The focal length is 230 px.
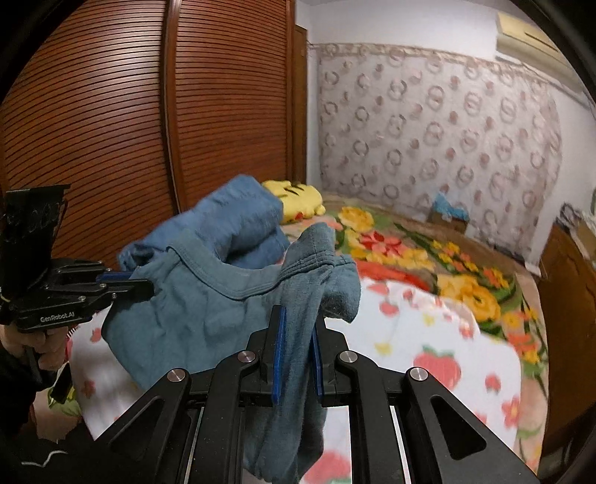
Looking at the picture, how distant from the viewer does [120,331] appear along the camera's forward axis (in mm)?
143

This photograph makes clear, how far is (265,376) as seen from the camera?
0.073 meters

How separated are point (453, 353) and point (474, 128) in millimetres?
1808

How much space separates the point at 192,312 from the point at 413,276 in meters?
0.899

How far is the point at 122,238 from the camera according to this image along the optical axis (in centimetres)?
67.7

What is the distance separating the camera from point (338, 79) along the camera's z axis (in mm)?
1635

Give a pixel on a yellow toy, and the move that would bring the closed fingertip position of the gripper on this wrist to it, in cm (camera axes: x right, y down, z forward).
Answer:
[298,199], offset (1.6, -32.1, 101.1)

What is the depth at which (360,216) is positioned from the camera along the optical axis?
1263 millimetres

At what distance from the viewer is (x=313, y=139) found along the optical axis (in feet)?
6.751

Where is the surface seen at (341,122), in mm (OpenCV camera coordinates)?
(414, -1216, 1848)

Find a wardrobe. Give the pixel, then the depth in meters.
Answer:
[149,112], 0.580 meters

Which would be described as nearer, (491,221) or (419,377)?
(419,377)

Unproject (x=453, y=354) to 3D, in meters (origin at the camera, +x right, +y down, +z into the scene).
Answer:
(0.235, 0.145, 0.269)

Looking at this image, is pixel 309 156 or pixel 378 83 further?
pixel 309 156

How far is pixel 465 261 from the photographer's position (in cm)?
93.4

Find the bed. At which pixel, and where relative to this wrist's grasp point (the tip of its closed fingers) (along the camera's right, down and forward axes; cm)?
(428, 335), offset (20.4, 8.4, 17.8)

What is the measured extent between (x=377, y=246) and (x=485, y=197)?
1215mm

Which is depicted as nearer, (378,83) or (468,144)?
(468,144)

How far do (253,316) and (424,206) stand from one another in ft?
6.534

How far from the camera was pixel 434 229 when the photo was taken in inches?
45.48
